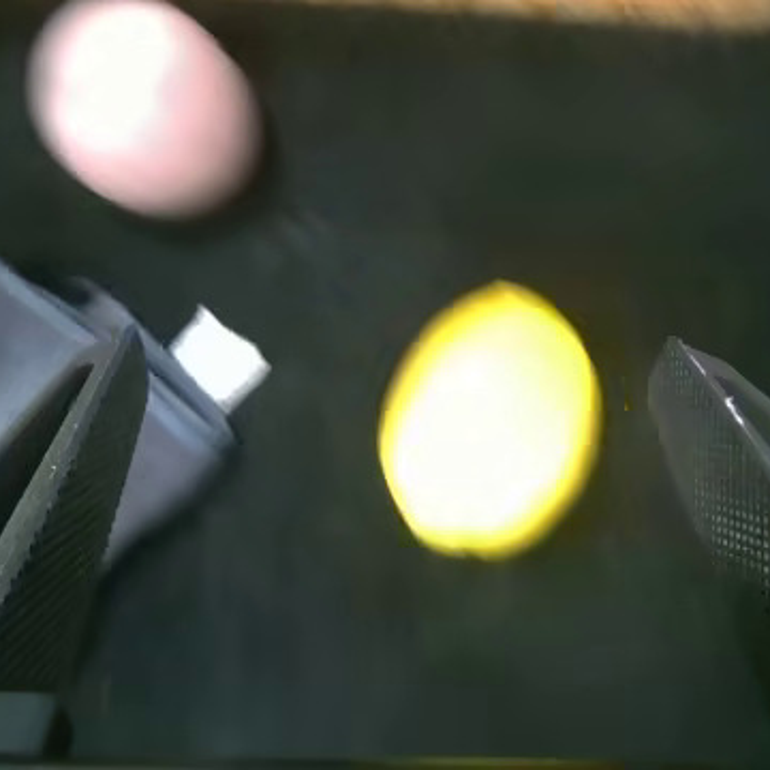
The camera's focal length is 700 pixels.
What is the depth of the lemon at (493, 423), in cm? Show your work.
Actual size ≈ 8.1 cm
Endpoints: (417, 538), (564, 317)
Apparent size = sqrt((564 - 417)^2 + (538 - 317)^2) = 265 px
Depth = focal length * actual size / apparent size = 700 * 8.1 / 265 = 21.4 cm
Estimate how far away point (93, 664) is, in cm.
25.4
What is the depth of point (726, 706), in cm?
24.5
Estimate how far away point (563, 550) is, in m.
0.25
